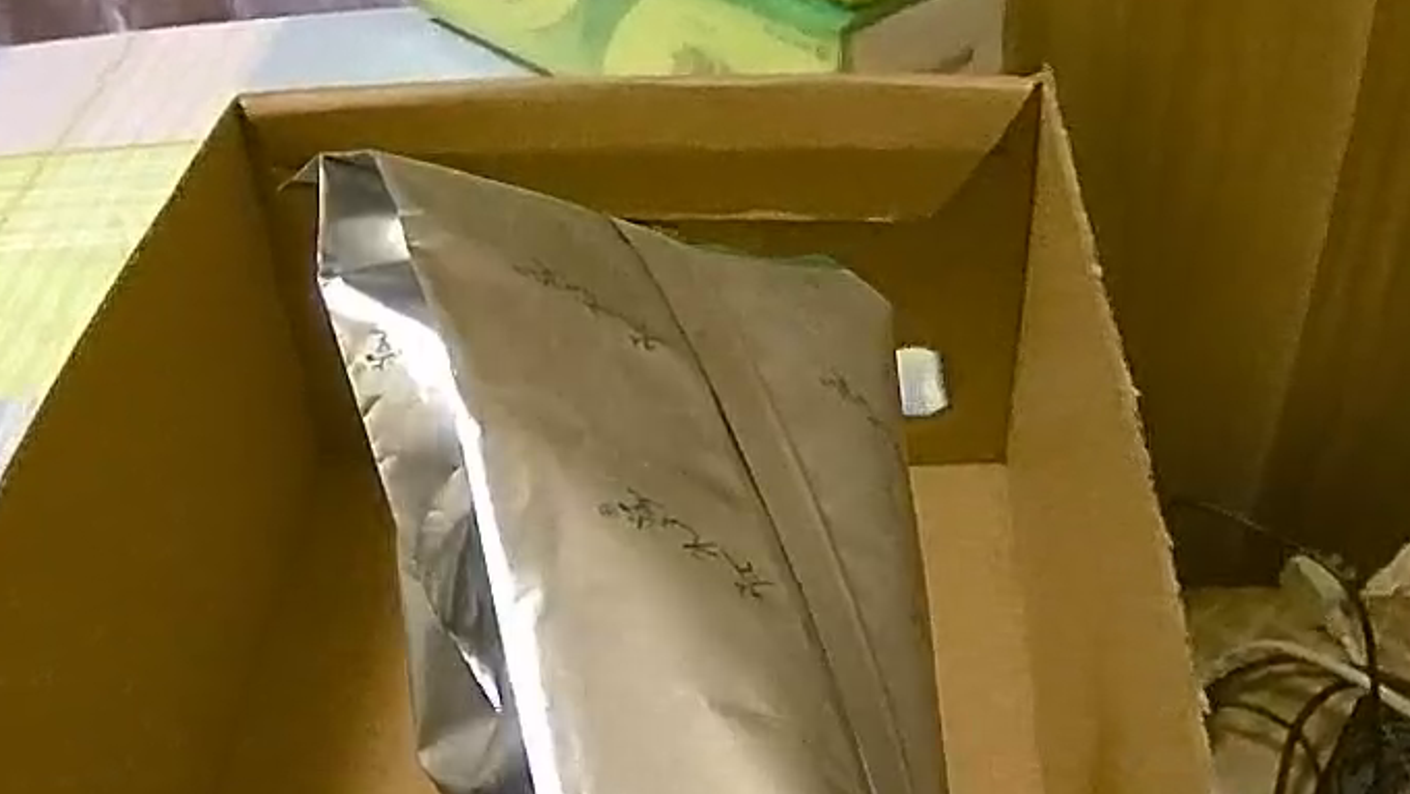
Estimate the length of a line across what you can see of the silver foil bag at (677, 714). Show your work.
Actual size ≈ 4.0 cm
Opposite edges: (420, 747), (934, 682)
Apparent size = √((934 - 420)² + (747 - 682)²) = 518 px
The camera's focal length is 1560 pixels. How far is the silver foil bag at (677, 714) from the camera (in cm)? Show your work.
Depth = focal length × actual size / apparent size = 1560 × 4.0 / 518 = 12.0 cm
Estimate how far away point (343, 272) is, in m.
0.130
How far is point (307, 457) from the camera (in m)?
0.445
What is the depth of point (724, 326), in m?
0.136
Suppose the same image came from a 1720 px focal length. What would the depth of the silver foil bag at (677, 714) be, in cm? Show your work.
Depth = focal length × actual size / apparent size = 1720 × 4.0 / 518 = 13.3 cm
